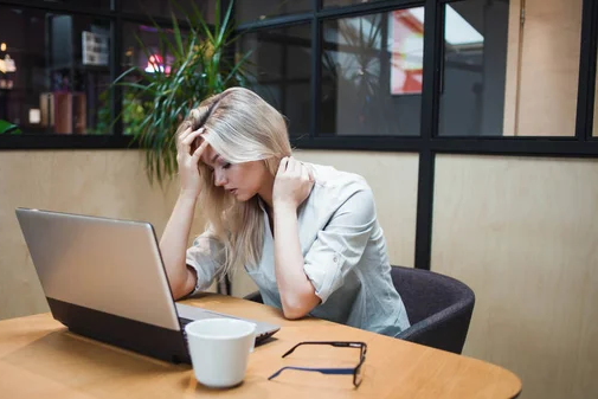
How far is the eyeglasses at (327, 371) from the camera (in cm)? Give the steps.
Edges: (269, 376), (360, 383)
Physical size ≈ 14.8 cm
Apparent size = √((360 - 269)² + (383 - 376)²) = 91 px
Focal length ≈ 620 px
Distance = focal length × physical size / apparent size = 620 × 14.8 / 91 = 100.8 cm
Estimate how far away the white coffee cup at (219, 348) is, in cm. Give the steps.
Edges: (185, 337), (255, 337)
Physical size ≈ 10.4 cm
Apparent size = 255 - 185 = 70 px
Distance = focal length × physical size / apparent size = 620 × 10.4 / 70 = 92.1 cm
